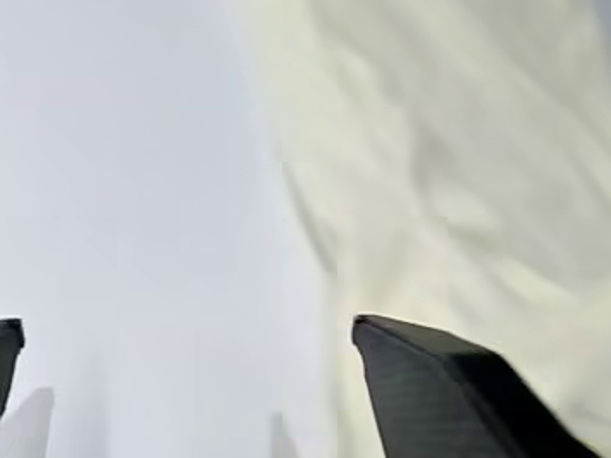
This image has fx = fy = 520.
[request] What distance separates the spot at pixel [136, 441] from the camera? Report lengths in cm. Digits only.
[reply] 12.6
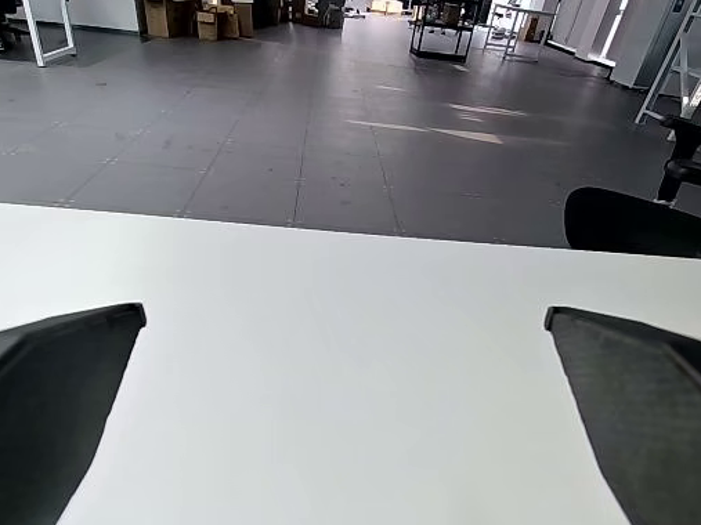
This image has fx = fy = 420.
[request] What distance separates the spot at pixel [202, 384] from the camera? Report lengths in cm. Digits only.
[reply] 24.4
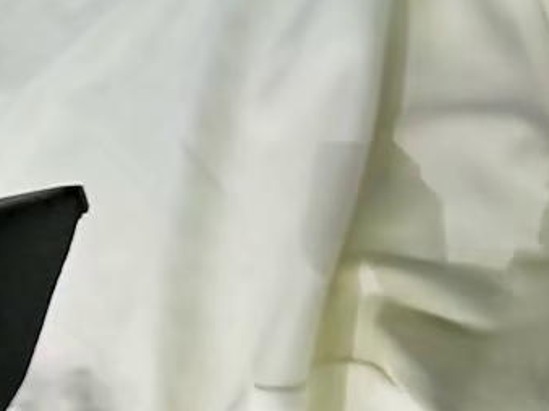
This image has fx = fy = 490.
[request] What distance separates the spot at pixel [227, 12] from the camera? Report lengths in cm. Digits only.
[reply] 24.1
